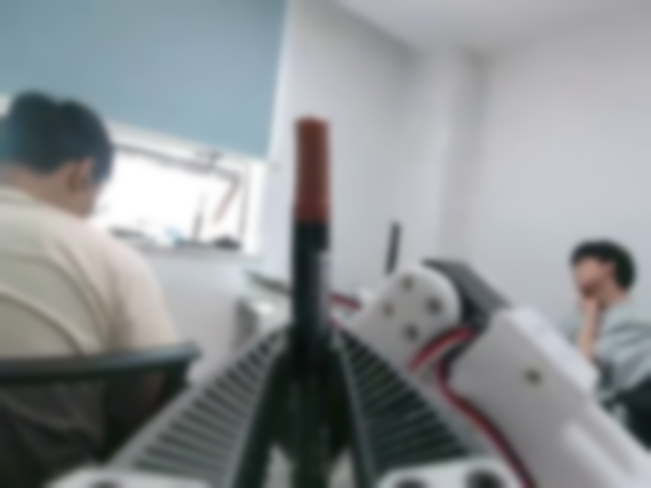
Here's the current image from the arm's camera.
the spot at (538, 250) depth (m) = 2.91
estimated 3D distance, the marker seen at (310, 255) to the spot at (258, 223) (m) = 2.77
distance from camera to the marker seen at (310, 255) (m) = 0.13
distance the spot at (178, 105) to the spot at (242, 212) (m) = 0.72
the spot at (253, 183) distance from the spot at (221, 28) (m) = 0.88
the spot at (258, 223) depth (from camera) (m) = 2.86
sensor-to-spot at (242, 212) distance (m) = 2.84
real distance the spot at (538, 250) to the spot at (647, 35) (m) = 1.35
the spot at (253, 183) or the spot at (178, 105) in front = spot at (178, 105)
